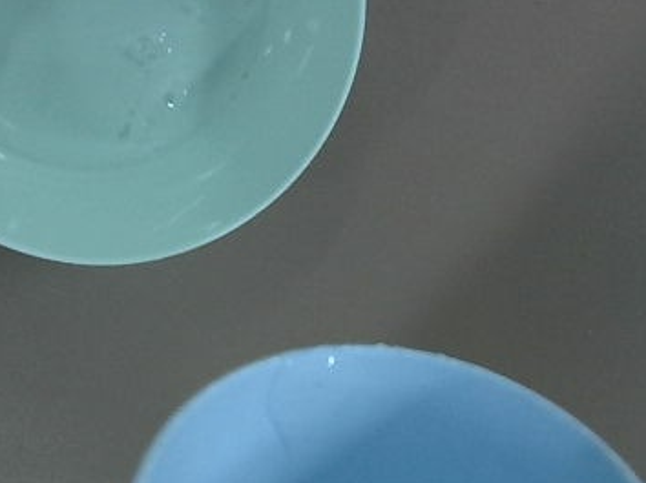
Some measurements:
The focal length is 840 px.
[request] Pick the farther one: the bowl seen at column 250, row 175 or the spot at column 479, row 121.
[reply] The spot at column 479, row 121
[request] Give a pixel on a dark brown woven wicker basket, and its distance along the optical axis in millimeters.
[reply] Not in frame
